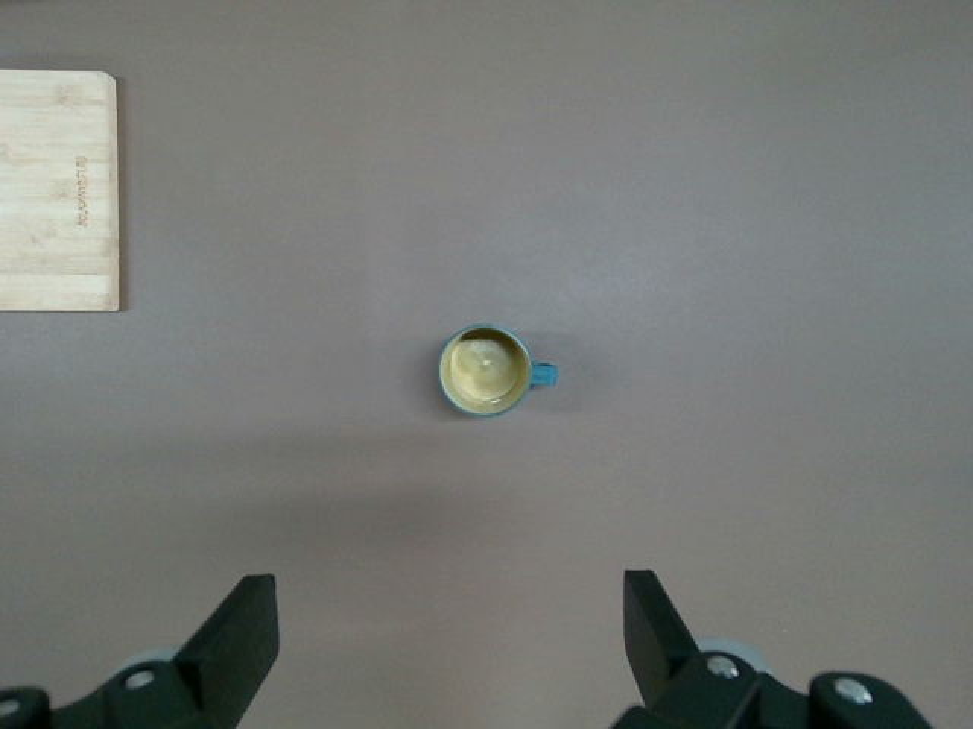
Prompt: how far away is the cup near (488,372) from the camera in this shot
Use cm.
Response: 59.8

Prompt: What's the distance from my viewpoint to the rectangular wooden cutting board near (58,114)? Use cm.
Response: 58.8

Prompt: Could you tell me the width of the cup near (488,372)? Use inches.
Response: 3.6

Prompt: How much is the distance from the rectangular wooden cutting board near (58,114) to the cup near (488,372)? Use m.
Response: 0.506

